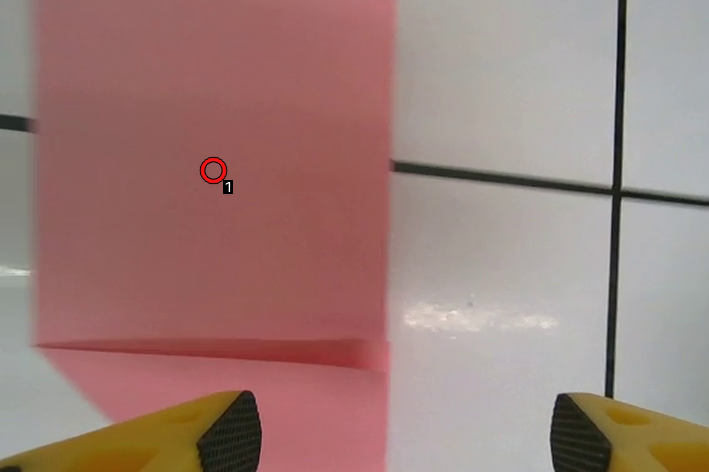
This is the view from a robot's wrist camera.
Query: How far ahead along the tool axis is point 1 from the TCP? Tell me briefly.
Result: Only counting the approach direction, point 1 is forward of the fingertip plane by 6.8 cm.
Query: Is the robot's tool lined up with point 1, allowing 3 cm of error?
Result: No.
